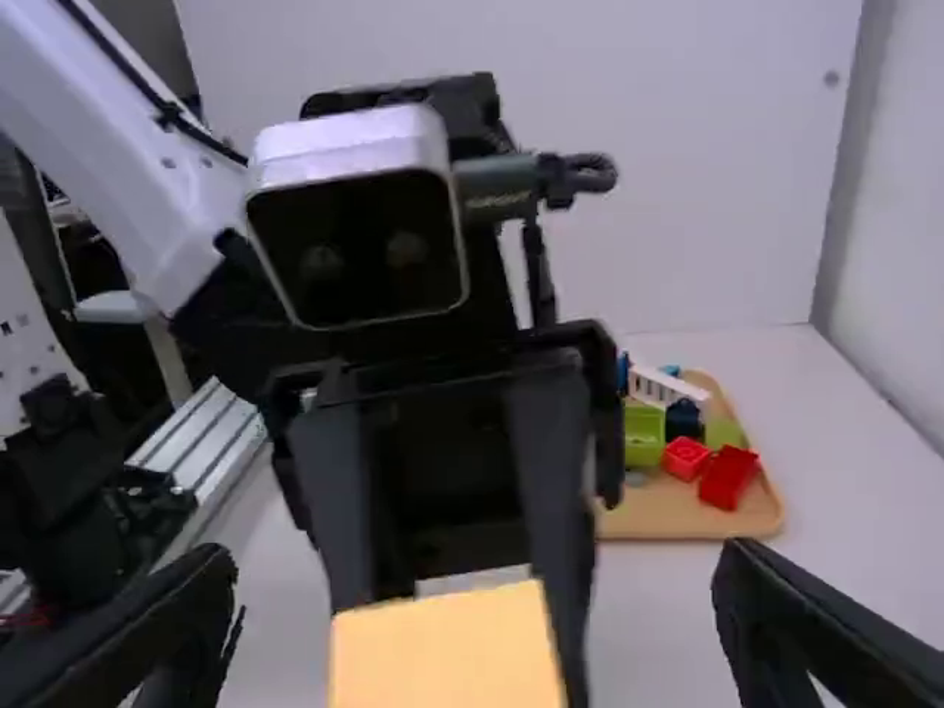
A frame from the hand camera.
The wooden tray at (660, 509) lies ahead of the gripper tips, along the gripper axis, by 0.325 metres.
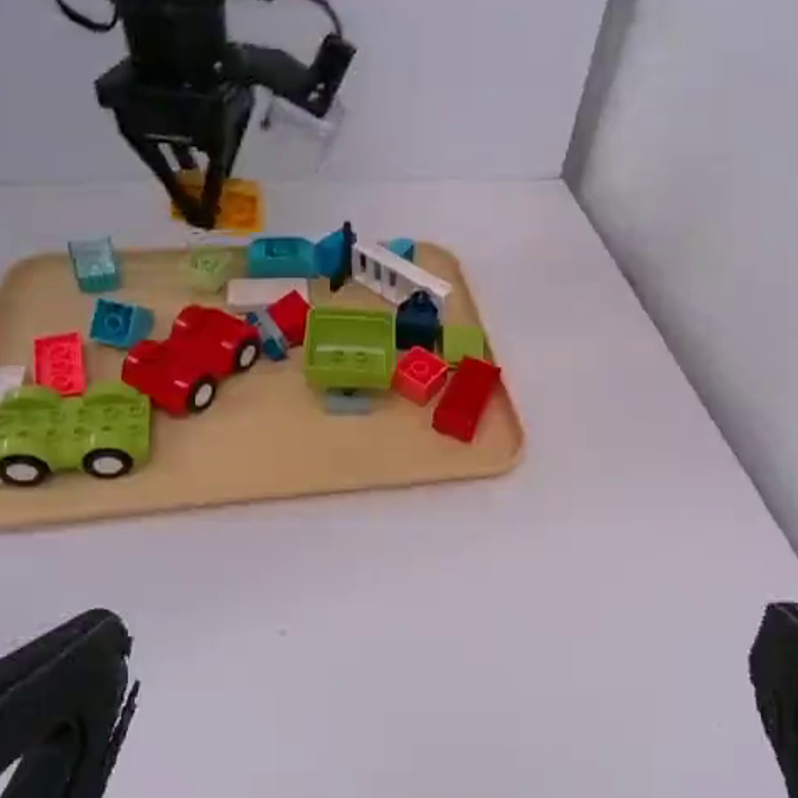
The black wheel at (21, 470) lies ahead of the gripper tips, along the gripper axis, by 0.271 metres.
